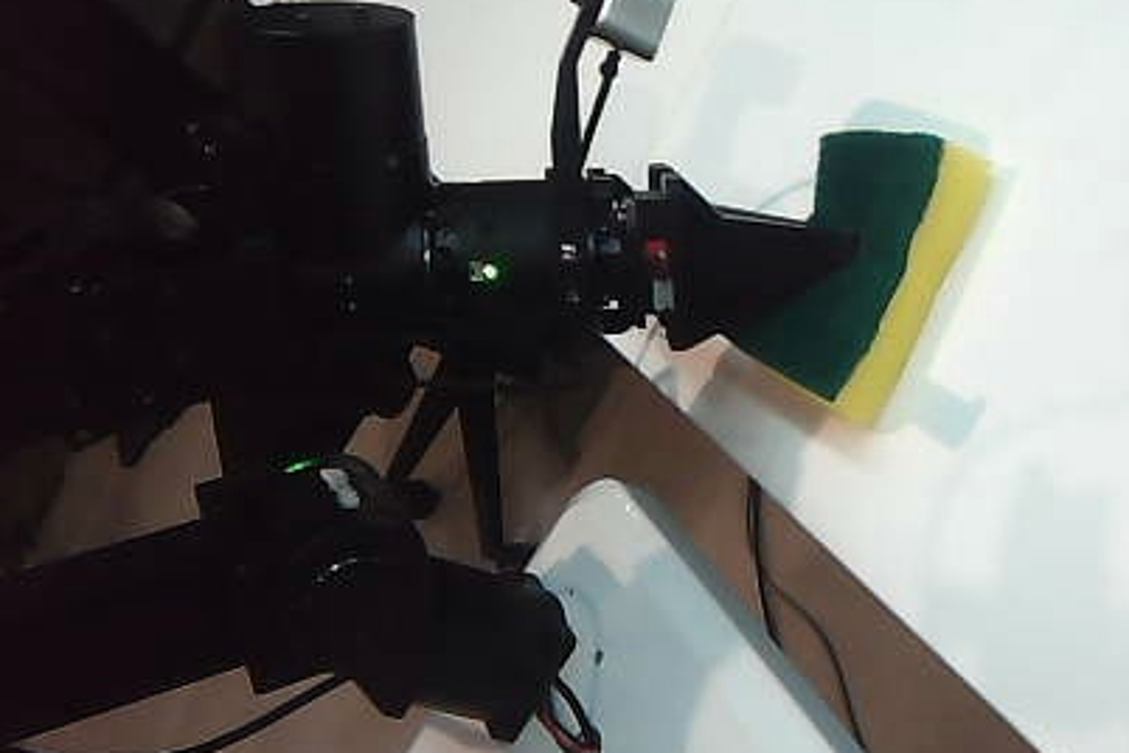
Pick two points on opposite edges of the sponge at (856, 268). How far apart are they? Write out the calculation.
Physical span ≈ 10.4 cm
Endpoints: (799, 385), (923, 133)
Span in pixels = √((923 - 799)² + (385 - 133)²) = 281 px
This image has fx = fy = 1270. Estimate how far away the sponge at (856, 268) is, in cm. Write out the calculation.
Depth = focal length × physical span / span in pixels = 1270 × 10.4 / 281 = 47.0 cm
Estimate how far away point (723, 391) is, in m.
0.531
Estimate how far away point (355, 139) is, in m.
0.409
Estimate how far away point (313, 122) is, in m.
0.402
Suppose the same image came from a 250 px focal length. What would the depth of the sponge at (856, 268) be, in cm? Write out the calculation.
Depth = focal length × physical span / span in pixels = 250 × 10.4 / 281 = 9.3 cm
